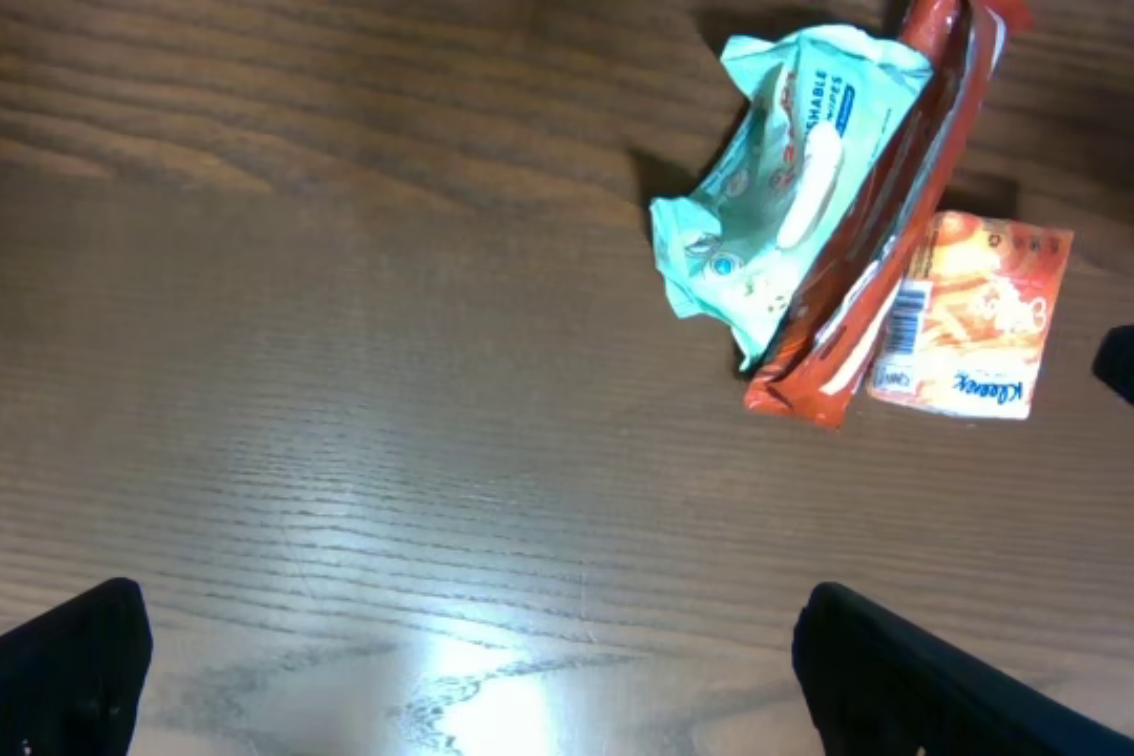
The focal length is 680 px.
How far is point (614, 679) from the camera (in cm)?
29.6
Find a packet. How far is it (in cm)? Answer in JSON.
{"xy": [973, 307], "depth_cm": 25.0}
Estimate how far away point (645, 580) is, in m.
0.291
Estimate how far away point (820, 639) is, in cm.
9.0
